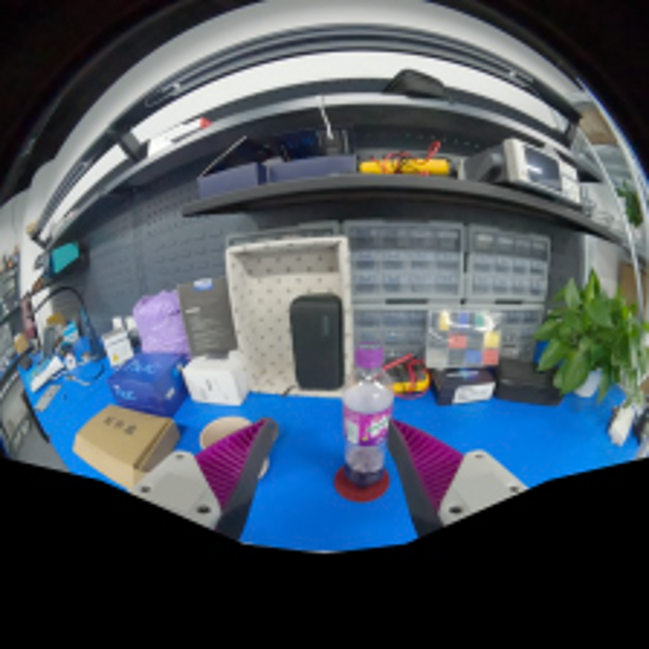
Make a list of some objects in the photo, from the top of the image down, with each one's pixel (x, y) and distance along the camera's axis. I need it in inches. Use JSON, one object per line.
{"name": "blue box", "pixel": [323, 166], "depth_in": 17.6}
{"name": "yellow multimeter", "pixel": [412, 166], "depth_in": 15.0}
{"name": "blue box", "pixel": [250, 175], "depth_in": 16.7}
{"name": "white box", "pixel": [265, 279], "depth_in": 22.3}
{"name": "black speaker", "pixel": [314, 320], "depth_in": 19.8}
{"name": "purple plastic bag", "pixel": [160, 325], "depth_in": 23.0}
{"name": "white box", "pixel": [117, 346], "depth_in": 29.1}
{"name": "blue box", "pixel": [473, 357], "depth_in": 20.1}
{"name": "yellow multimeter", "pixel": [407, 375], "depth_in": 21.5}
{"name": "white box", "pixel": [215, 380], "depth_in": 20.8}
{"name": "blue box", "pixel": [152, 383], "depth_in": 17.3}
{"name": "plastic bottle", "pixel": [369, 395], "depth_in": 10.1}
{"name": "red round coaster", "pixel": [352, 491], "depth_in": 12.7}

